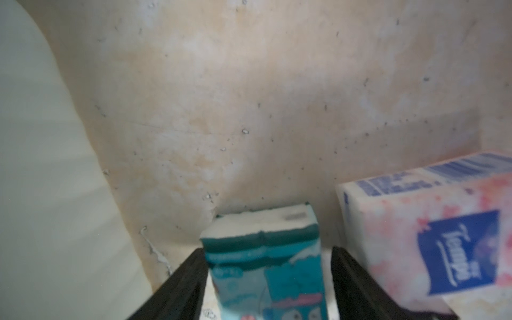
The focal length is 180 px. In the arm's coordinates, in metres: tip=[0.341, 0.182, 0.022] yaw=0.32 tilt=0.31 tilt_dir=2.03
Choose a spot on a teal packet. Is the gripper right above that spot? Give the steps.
Teal packet: pixel (263, 260)
Going straight down, the gripper lands at: (262, 259)
Offset right in the picture ≈ 0.001 m
Offset up in the picture ≈ 0.012 m
Picture right, in the arm's axes = (cos(yaw), sin(yaw)) = (cos(0.32), sin(0.32)) = (0.949, 0.315)
Picture up, in the arm's axes = (-sin(yaw), cos(yaw)) = (-0.315, 0.949)
Move = offset right * picture right + offset up * picture up = 0.001 * (0.949, 0.315) + 0.012 * (-0.315, 0.949) = (-0.003, 0.012) m
Goal = tip + move = (0.341, 0.182) + (-0.003, 0.012) = (0.338, 0.194) m
Length of the move = sqrt((-0.003)^2 + 0.012^2) = 0.012 m
Lined up (within 0.02 m)? 0.012 < 0.02, so yes
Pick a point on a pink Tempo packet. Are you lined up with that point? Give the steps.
Pink Tempo packet: pixel (428, 235)
Going straight down, the gripper lands at: (262, 259)
Offset right in the picture ≈ 0.067 m
Offset up in the picture ≈ 0.025 m
Picture right, in the arm's axes = (cos(yaw), sin(yaw)) = (cos(0.32), sin(0.32)) = (0.949, 0.315)
Picture up, in the arm's axes = (-sin(yaw), cos(yaw)) = (-0.315, 0.949)
Move = offset right * picture right + offset up * picture up = 0.067 * (0.949, 0.315) + 0.025 * (-0.315, 0.949) = (0.056, 0.045) m
Goal = tip + move = (0.341, 0.182) + (0.056, 0.045) = (0.397, 0.227) m
Length of the move = sqrt(0.056^2 + 0.045^2) = 0.072 m
Lined up (within 0.02 m)? 0.072 >= 0.02, so no
